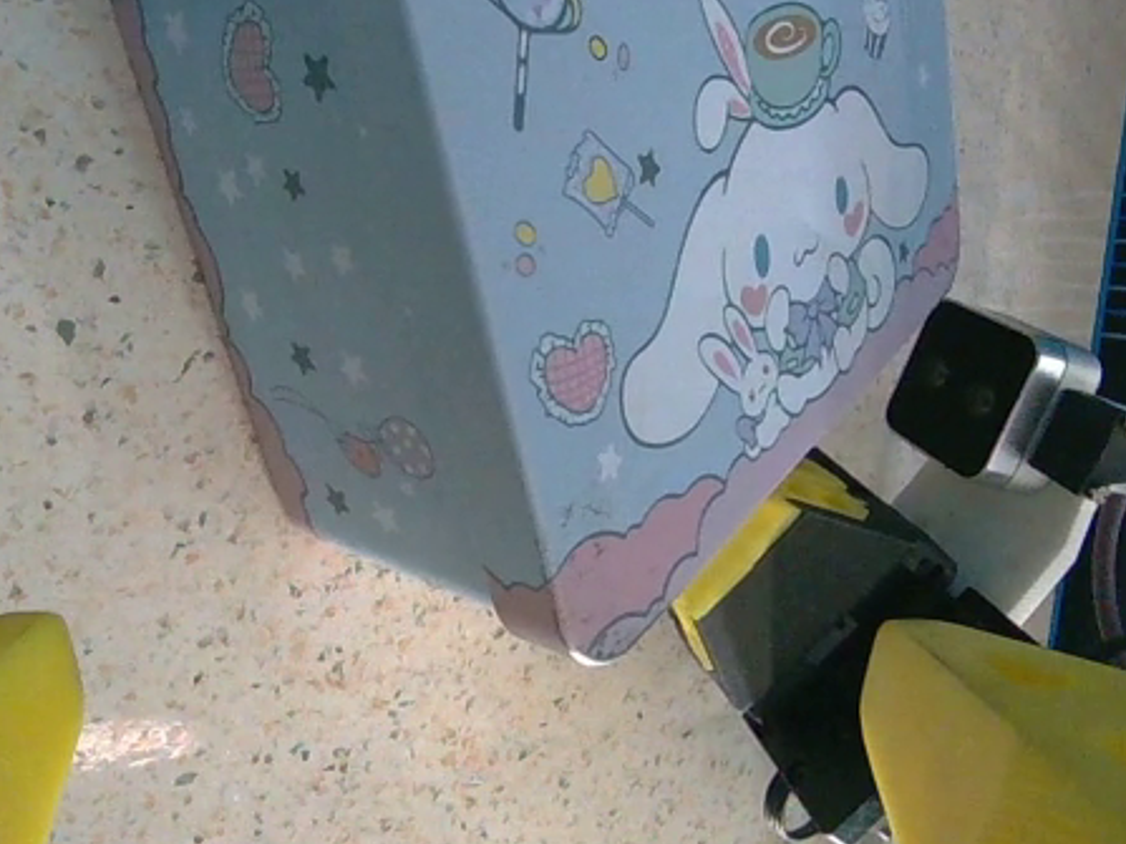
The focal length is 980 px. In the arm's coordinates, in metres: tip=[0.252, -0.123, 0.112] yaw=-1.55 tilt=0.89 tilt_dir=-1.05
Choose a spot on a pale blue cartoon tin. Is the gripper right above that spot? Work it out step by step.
Pale blue cartoon tin: at (547, 99)
Where the gripper would land: (23, 472)
Gap right in the image: about 0.042 m
Gap up in the image: about 0.058 m
Image right, in the arm's axes = (cos(yaw), sin(yaw)) = (cos(-1.55), sin(-1.55)) = (0.021, -1.000)
Image up, in the arm's axes = (-sin(yaw), cos(yaw)) = (1.000, 0.021)
Move = gap right * image right + gap up * image up = 0.042 * (0.021, -1.000) + 0.058 * (1.000, 0.021) = (0.059, -0.041) m
New position = tip + move = (0.252, -0.123) + (0.059, -0.041) = (0.311, -0.164) m
Distance to move = sqrt(0.059^2 + (-0.041)^2) = 0.072 m
Lined up (within 0.02 m)? 0.072 >= 0.02, so no
